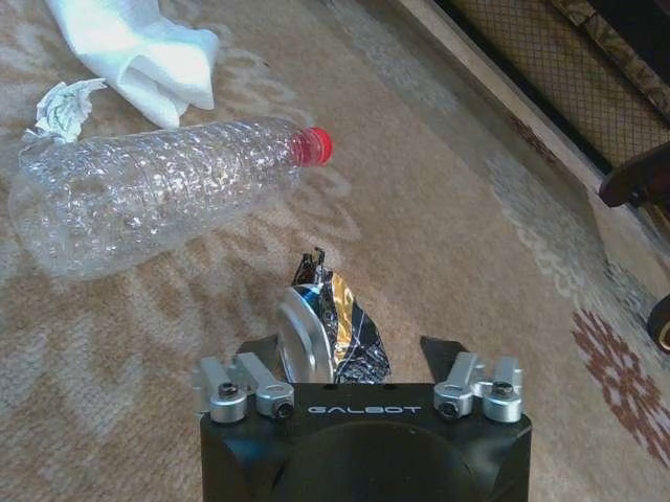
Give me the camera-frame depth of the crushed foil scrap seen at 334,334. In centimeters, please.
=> approximately 21.3 cm
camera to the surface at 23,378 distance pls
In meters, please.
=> approximately 0.175 m
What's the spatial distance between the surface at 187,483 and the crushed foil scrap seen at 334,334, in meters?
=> approximately 0.097 m
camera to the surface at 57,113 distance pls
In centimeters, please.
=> approximately 24.4 cm
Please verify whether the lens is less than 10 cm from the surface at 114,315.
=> nope
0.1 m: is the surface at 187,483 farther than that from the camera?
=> yep
